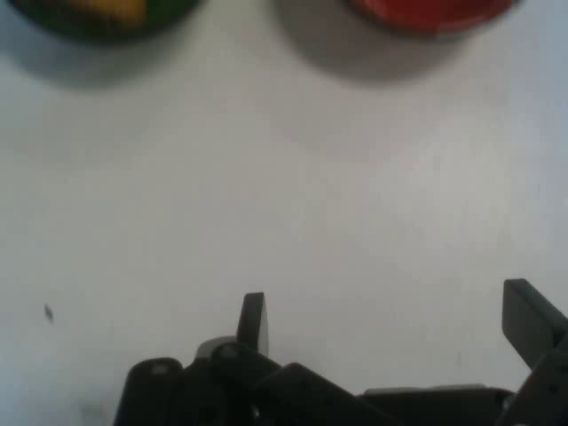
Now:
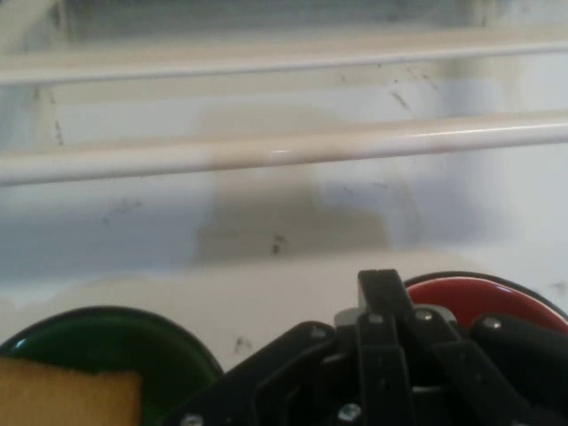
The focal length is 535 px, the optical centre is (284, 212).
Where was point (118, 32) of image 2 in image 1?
out of view
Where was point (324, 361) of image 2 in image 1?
moved
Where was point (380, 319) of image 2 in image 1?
on the gripper
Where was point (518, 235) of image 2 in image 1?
out of view
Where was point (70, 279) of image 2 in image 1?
out of view
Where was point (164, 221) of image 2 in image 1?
out of view
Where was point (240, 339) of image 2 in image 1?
out of view
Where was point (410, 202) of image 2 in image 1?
out of view
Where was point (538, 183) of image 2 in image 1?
out of view
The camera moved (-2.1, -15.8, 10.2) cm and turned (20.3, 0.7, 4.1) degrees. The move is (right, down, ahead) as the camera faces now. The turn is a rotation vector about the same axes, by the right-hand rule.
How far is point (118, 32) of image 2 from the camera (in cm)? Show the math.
Match in image 1: out of view, so can't triangulate
Estimated depth ≈ 47.5 cm
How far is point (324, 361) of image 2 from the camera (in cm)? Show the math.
Match in image 1: it moved, so can't triangulate
Estimated depth ≈ 12.8 cm
